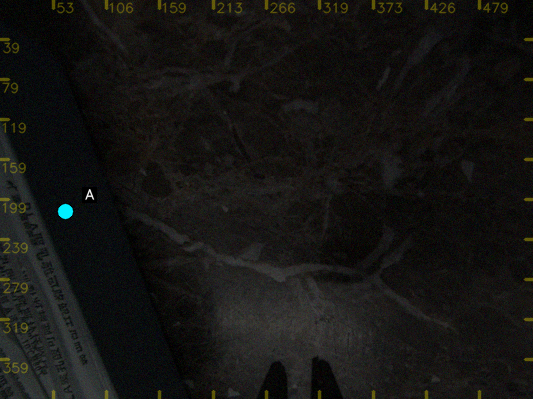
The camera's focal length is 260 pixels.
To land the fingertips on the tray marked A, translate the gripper 9.8 centimetres left, 4.5 centimetres up and 3.4 centimetres forward.
